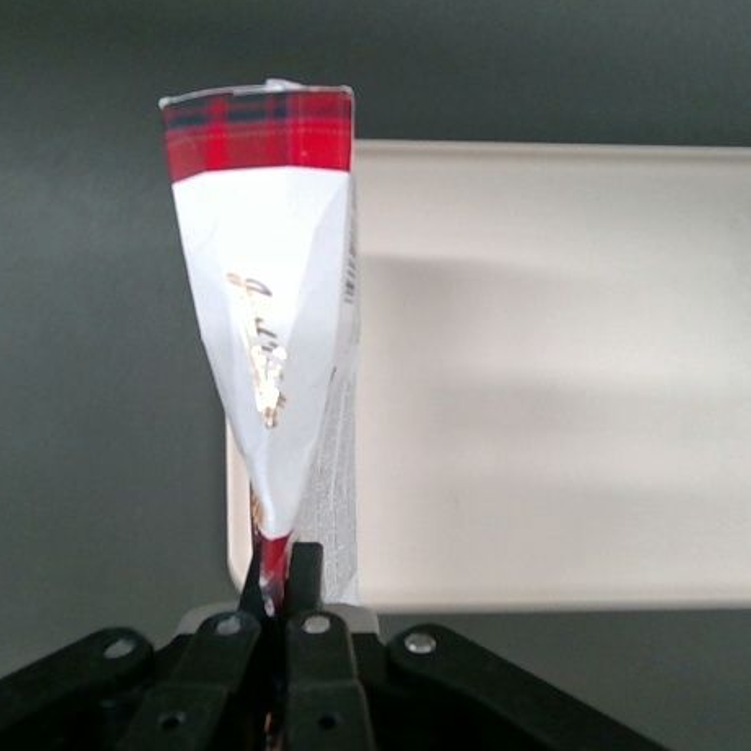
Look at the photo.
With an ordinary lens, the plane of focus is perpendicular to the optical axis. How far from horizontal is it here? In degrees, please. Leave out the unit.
10
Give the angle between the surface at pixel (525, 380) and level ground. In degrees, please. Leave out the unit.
0
